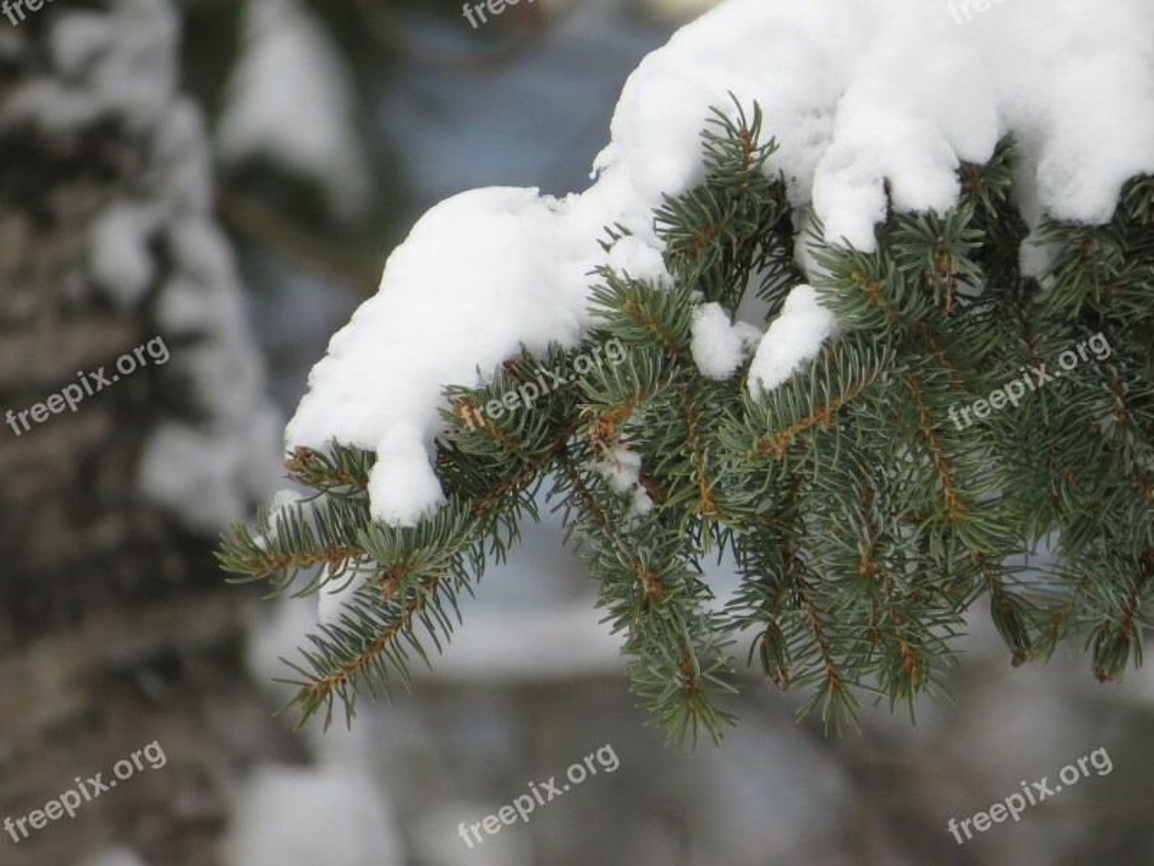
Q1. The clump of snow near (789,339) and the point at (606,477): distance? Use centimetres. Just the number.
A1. 9.4

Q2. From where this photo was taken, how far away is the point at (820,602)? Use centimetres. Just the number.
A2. 55.4

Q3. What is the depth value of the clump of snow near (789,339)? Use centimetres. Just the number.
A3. 49.7

